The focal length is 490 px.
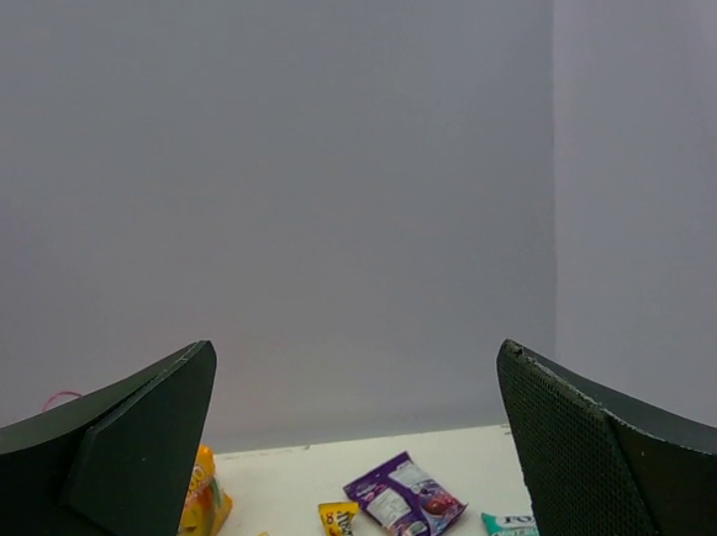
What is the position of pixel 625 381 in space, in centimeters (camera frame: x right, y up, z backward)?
(37.3, -15.9, -67.0)

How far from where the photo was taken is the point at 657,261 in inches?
22.36

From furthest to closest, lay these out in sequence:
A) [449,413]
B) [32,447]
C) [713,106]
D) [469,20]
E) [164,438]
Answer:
[449,413] → [469,20] → [713,106] → [164,438] → [32,447]

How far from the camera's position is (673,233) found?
53.8cm

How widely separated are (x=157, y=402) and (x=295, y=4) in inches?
29.69

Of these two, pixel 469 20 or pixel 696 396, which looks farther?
pixel 469 20

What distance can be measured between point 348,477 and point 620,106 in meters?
0.722

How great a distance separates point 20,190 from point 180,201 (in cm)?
28.3

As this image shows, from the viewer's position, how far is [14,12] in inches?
29.26

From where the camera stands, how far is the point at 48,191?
835 mm

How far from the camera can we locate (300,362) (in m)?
0.937

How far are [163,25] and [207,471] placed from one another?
0.704m

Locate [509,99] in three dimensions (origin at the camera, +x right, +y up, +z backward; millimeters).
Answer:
(236, 264, -765)

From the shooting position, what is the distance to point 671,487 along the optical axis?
6.5 cm

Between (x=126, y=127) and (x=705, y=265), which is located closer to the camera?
(x=705, y=265)

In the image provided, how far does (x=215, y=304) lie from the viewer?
0.900 meters

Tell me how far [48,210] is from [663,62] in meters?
0.938

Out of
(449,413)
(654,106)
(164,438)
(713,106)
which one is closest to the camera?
(164,438)

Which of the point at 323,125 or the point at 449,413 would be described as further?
the point at 449,413

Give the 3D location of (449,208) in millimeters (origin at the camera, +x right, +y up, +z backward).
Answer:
(155, 100, -828)

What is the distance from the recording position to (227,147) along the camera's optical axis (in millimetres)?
802

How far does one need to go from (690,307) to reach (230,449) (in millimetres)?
849

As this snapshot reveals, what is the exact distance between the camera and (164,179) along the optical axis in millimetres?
822
